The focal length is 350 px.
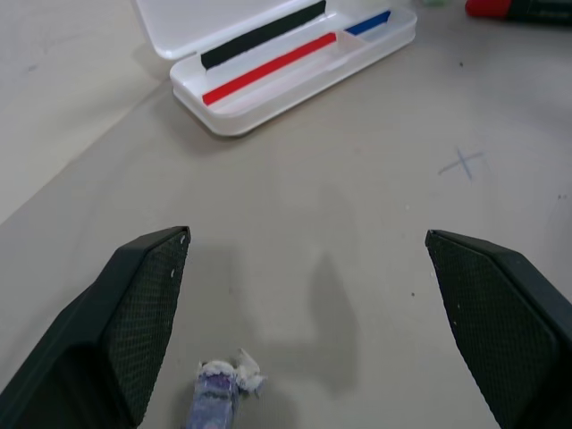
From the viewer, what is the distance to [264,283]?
16.5cm

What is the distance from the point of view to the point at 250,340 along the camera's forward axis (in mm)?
149

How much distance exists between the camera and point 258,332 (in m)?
0.15

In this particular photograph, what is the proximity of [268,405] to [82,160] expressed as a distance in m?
0.19

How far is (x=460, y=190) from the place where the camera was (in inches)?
7.49

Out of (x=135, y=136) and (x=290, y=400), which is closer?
(x=290, y=400)

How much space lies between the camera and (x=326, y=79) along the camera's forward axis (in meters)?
0.24

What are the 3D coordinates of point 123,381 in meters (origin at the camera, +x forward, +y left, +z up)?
(0.063, 0.029, -0.030)

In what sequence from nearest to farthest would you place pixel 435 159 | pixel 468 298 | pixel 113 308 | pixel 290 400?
pixel 113 308, pixel 468 298, pixel 290 400, pixel 435 159

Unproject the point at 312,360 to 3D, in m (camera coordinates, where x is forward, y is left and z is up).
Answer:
(0.144, -0.011, -0.060)

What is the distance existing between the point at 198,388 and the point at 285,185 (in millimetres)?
115

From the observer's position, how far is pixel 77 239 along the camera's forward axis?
0.19 metres

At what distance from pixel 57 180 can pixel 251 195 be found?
129mm

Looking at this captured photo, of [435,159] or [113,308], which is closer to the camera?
[113,308]

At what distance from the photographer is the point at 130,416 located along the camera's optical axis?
0.07 m

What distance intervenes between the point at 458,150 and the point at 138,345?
20.4 centimetres

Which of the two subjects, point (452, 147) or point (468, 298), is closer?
point (468, 298)

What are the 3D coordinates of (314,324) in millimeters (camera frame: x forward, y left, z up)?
(153, -12, -48)

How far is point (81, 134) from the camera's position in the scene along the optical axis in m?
0.24

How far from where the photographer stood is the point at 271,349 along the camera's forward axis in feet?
0.48

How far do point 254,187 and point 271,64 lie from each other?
111mm

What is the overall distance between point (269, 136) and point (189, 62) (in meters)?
0.09

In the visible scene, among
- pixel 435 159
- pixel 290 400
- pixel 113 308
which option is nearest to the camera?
pixel 113 308
